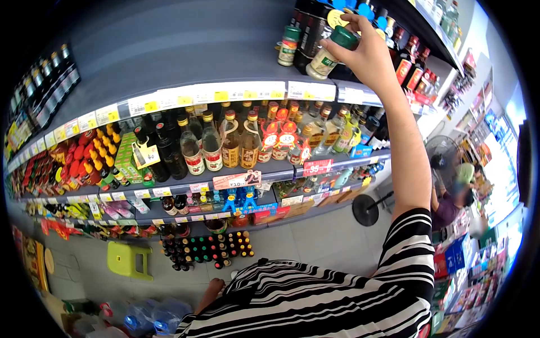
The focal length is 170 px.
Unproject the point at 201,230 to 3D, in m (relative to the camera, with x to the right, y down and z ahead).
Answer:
(-0.531, 0.542, 1.251)

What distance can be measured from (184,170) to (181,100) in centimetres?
35.0

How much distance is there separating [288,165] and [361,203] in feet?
4.38

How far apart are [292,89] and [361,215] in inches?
69.58

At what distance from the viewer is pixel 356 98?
1.341ft

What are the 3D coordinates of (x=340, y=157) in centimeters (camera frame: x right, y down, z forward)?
(35.2, -3.0, 78.0)

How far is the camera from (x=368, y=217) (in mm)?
1641

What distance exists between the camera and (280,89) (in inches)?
13.66

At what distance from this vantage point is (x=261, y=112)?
2.006ft

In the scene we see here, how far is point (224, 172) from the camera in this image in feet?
2.09

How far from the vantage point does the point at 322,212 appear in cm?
150.2

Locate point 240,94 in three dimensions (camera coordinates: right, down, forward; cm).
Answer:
(-5.4, -14.0, 33.0)

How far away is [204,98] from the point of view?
312mm

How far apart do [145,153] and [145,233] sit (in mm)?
982

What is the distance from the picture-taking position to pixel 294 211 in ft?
4.04

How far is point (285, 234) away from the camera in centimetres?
148.1

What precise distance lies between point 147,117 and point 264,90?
0.41 meters
